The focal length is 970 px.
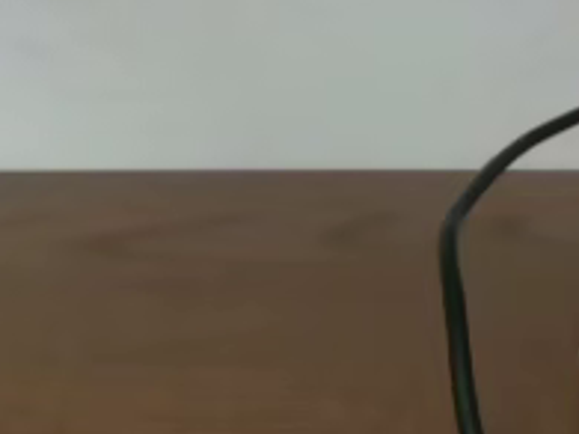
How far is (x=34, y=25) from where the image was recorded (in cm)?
60.0

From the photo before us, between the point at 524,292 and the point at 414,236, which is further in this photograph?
the point at 414,236

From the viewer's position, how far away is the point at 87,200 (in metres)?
0.600

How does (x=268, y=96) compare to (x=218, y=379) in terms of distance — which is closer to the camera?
(x=218, y=379)

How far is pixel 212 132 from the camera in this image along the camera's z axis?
0.628 m

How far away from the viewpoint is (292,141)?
0.629 m

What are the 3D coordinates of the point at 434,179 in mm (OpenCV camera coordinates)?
(91, -22, 614)

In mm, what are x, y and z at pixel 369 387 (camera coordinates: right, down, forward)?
(34, 74, 411)

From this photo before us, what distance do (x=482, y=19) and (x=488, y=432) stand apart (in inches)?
11.61

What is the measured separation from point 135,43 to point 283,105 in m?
0.099

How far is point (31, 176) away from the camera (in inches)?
25.10

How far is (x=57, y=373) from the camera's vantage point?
429 millimetres

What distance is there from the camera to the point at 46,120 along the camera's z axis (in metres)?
0.626

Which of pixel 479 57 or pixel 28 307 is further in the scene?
pixel 479 57

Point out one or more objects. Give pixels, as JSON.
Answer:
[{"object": "charger", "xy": [458, 328]}]

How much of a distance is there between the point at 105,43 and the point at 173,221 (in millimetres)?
123

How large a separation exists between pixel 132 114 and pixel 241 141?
0.236 feet

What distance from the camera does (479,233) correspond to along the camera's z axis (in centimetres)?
54.2
